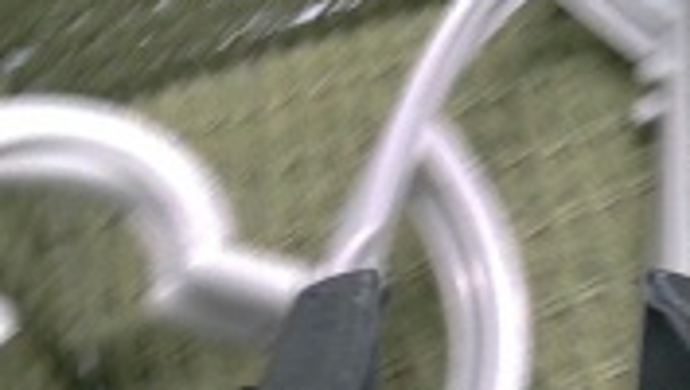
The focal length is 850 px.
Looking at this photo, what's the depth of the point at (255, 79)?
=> Approx. 30.6 cm
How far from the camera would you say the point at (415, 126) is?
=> Approx. 21.4 cm
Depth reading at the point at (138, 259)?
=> Approx. 27.1 cm
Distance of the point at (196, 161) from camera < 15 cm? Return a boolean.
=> False
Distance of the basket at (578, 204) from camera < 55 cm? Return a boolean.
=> True
